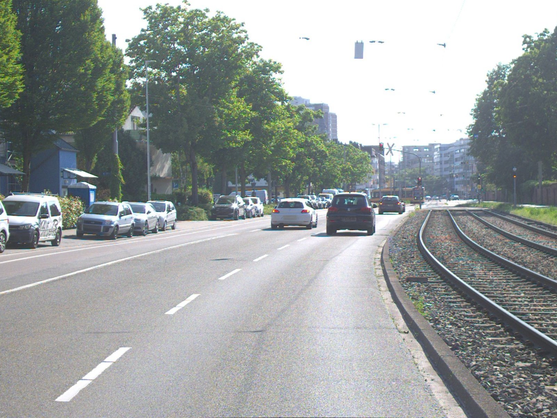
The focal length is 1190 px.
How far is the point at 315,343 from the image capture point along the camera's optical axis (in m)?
12.0

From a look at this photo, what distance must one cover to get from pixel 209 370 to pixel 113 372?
810mm

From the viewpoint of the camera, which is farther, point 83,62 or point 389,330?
point 83,62

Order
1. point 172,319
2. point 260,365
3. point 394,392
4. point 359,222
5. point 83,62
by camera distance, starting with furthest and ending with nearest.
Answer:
point 83,62 > point 359,222 > point 172,319 > point 260,365 > point 394,392

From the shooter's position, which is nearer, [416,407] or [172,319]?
[416,407]

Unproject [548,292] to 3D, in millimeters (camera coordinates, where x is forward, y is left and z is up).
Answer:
(19041, -4328, -1324)

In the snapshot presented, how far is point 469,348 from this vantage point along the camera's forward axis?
1135 centimetres

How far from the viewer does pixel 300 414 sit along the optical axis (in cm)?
827

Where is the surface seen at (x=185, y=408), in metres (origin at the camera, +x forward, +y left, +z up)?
(8.39, 0.65, -1.39)

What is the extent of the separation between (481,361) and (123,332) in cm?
419

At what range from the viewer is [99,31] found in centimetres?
5508

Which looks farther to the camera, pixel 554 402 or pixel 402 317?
pixel 402 317

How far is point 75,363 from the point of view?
10.6 m

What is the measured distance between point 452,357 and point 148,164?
6759cm

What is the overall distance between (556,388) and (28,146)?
49.6m

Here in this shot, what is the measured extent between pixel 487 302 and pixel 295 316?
10.3 feet

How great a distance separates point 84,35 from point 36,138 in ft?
18.6

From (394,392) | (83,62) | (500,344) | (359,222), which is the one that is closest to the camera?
(394,392)

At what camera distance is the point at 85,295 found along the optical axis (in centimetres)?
1762

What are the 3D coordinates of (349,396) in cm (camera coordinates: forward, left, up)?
(893, -53, -139)

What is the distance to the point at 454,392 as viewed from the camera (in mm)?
9265

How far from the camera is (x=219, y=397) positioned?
8.81m

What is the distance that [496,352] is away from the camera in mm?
11190
